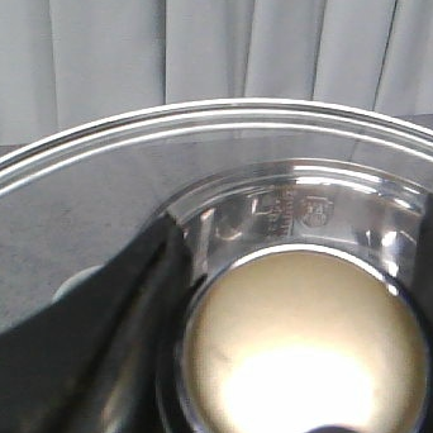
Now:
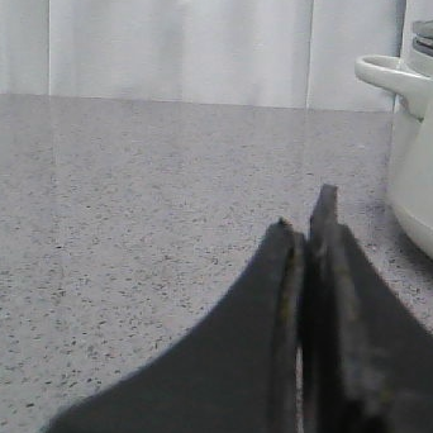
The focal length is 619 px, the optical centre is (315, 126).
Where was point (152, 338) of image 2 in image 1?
out of view
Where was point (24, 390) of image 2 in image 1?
out of view
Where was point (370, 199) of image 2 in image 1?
hidden
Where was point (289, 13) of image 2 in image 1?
[22, 38]
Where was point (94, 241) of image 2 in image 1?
out of view
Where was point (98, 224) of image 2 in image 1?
out of view
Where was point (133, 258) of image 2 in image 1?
out of view
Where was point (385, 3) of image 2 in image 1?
[143, 19]
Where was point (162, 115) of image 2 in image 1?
out of view
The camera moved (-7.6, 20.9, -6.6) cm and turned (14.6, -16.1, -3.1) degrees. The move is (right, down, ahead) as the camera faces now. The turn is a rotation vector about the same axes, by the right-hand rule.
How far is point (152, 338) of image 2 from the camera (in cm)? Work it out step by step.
Match in image 1: out of view, so can't triangulate
Estimated depth ≈ 29.4 cm
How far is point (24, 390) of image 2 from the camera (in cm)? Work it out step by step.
Match in image 1: out of view, so can't triangulate
Estimated depth ≈ 25.4 cm
